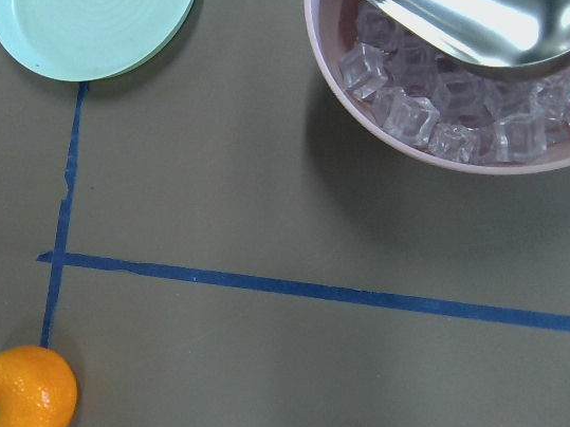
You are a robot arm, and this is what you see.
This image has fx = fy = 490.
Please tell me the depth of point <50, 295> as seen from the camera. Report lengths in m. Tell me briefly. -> From the viewpoint of this photo, point <50, 295> is 0.381 meters away.
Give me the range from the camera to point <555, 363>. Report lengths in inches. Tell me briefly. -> Point <555, 363> appears at a camera distance of 12.6 inches.
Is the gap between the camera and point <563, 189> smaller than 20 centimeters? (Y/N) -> N
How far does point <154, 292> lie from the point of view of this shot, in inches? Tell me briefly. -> The range from the camera to point <154, 292> is 14.4 inches.
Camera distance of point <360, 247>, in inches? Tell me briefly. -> Point <360, 247> has a depth from the camera of 13.6 inches.
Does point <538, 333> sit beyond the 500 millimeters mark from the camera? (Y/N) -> N
